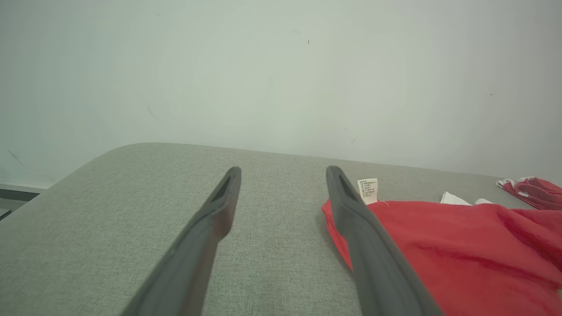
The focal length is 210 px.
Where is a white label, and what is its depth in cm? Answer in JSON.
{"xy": [367, 183], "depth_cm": 26.7}
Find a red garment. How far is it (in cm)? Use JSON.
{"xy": [480, 249], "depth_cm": 21.4}
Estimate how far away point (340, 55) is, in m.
0.542
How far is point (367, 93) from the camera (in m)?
0.585
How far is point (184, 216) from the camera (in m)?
0.261
